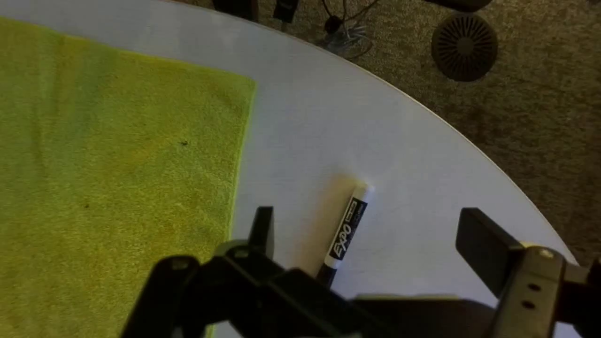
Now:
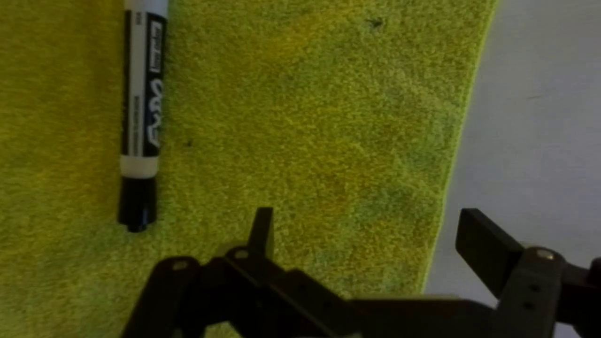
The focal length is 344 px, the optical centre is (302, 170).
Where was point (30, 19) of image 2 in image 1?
[0, 145]
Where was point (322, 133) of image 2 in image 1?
[160, 198]
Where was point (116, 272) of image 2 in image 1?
[45, 279]
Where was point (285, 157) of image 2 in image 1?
[140, 211]
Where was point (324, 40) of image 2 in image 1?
[157, 153]
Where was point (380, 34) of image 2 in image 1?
[187, 148]
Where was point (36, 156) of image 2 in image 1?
[1, 216]
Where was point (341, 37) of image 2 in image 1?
[166, 151]
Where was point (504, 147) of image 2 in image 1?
[259, 202]
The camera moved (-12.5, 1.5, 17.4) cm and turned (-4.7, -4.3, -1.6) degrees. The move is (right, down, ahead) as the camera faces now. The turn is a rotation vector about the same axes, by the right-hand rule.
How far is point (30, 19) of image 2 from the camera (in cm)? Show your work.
Match in image 1: (0, 145)
Lens distortion: small
Corrected for the turn = (0, 145) rotated by (4.7, 4.3, 1.6) degrees = (41, 111)
Parallax in y = 111 - 19 = 92 px
Pixels from centre = 111 - 170 = -59 px
Depth = (focal length * move down - pixels from centre * move ahead) / parallax = (344 * 1.5 - (-59) * 17.4) / 92 = (516 - (-1026.6)) / 92 = 1542.6 / 92 = 16.8 cm
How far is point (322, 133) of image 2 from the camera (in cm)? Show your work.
Match in image 1: (160, 198)
Lens distortion: small
Corrected for the turn = (160, 198) rotated by (4.7, 4.3, 1.6) degrees = (189, 166)
Parallax in x = 189 - 322 = -133 px
Pixels from centre = 189 - 302 = -113 px
Depth = (focal length * move right - pixels from centre * move ahead) / parallax = (344 * (-12.5) - (-113) * 17.4) / (-133) = (-4300 - (-1966.2)) / (-133) = -2333.8 / (-133) = 17.5 cm
